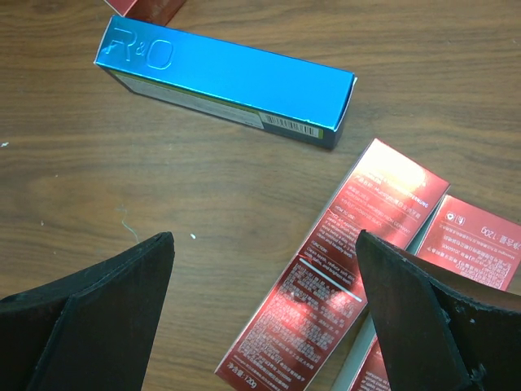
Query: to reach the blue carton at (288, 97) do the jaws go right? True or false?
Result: True.
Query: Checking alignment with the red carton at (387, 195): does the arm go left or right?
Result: Right.
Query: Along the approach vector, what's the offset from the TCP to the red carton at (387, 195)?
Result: 5.0cm.
